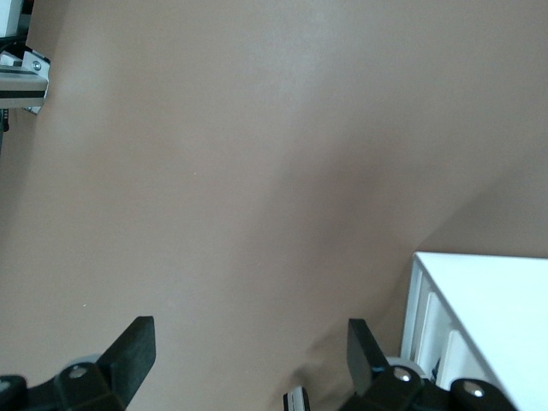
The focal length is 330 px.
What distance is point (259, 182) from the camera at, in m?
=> approx. 0.464 m
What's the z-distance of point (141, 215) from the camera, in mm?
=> approx. 500 mm
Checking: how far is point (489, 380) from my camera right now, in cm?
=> approx. 26.8 cm
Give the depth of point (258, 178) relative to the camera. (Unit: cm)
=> approx. 46.2 cm
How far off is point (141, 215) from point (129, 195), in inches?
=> approx. 1.3 in
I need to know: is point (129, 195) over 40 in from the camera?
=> no
